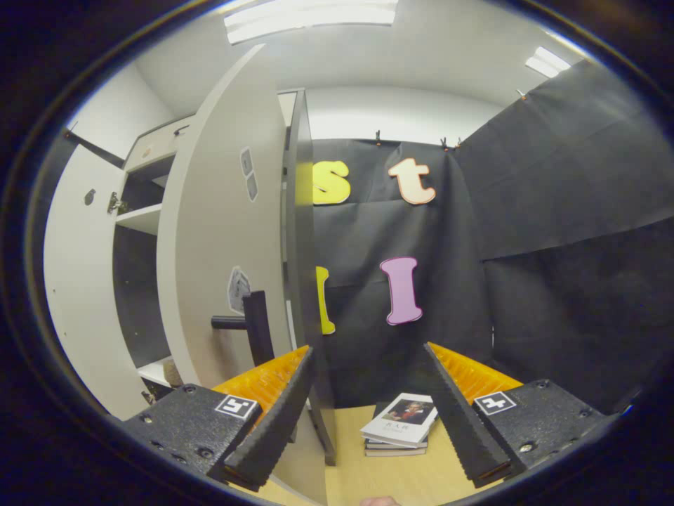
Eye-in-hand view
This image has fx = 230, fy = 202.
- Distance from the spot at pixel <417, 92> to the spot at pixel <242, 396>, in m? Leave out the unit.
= 1.713
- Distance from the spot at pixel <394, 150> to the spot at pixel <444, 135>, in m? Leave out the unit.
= 0.358
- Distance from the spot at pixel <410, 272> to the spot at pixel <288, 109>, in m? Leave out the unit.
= 0.777
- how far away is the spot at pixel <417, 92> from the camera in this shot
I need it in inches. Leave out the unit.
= 41.5
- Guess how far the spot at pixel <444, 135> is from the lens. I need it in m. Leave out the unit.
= 1.015
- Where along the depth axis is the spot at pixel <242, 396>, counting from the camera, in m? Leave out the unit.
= 0.080
